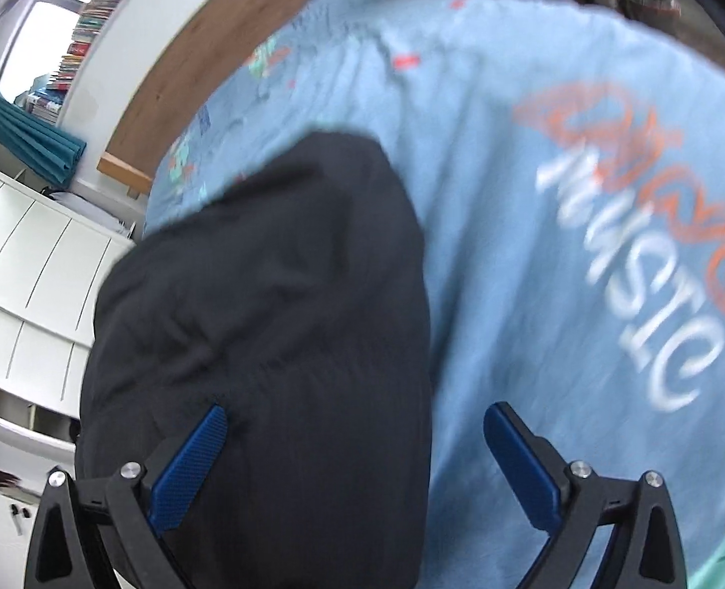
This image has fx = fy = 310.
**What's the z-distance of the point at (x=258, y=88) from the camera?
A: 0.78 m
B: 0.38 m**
A

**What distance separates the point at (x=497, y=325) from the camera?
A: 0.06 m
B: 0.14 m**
B

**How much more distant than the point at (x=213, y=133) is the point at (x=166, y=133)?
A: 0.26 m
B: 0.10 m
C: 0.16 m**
A

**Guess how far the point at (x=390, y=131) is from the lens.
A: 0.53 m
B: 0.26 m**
B

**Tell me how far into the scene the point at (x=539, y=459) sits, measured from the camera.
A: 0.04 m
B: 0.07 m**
B

